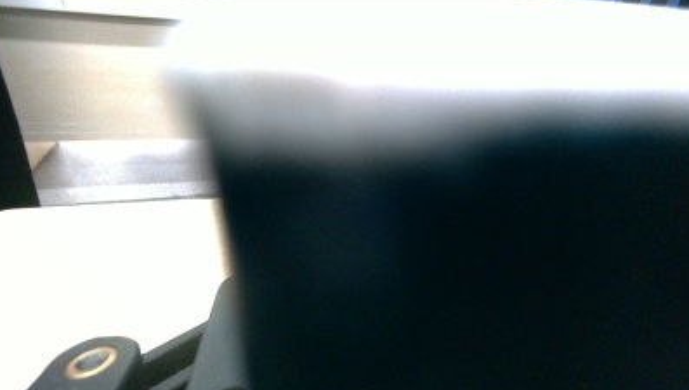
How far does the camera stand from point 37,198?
1.088 meters

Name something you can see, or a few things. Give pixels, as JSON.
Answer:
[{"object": "dark cover", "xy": [471, 278]}]

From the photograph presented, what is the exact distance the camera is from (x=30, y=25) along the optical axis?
116.9cm

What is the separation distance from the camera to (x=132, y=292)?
0.309 metres

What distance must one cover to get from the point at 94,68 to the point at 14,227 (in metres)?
1.167

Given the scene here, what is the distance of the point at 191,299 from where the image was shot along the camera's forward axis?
30.9cm

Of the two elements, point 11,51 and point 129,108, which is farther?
point 129,108

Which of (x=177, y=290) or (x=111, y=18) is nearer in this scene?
(x=177, y=290)

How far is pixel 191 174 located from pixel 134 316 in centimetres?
149.6

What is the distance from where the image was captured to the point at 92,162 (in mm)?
1654

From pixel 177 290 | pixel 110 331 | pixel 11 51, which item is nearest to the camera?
pixel 110 331

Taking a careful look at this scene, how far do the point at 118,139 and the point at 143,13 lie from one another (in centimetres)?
47.5

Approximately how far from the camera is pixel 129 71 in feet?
4.383

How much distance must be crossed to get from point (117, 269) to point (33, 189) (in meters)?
1.015

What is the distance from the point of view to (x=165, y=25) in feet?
4.284

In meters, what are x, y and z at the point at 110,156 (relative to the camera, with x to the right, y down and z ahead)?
(-1.032, -0.168, 1.670)

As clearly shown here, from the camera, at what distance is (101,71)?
4.273ft

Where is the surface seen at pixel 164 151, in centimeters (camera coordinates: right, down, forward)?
(-81.7, -19.7, 171.8)
